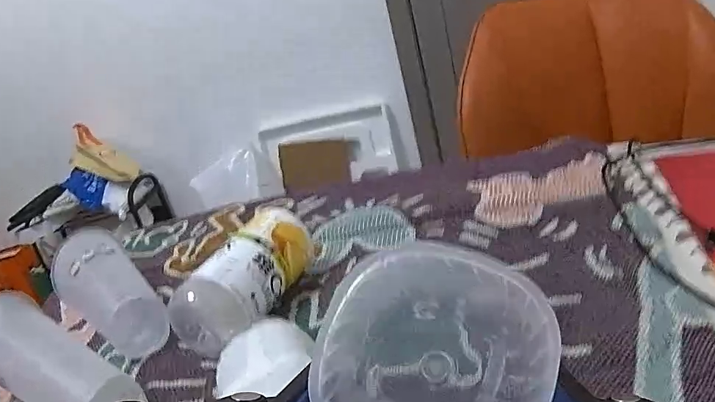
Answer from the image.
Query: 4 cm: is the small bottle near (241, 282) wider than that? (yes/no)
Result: Yes
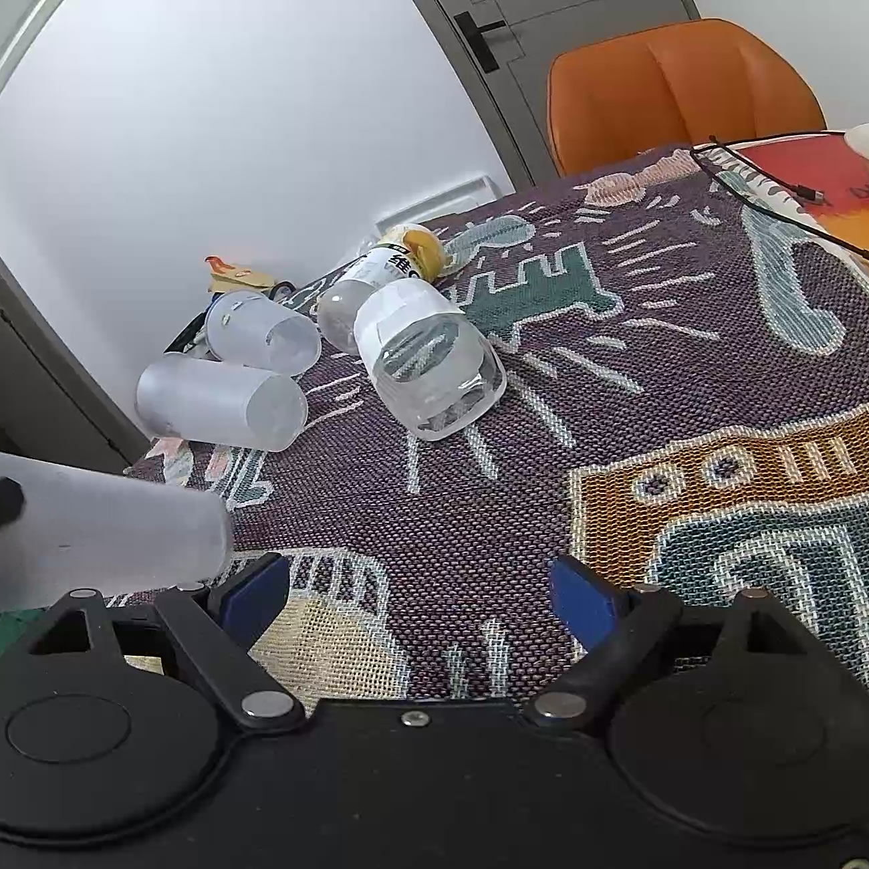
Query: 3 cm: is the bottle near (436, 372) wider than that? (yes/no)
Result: Yes
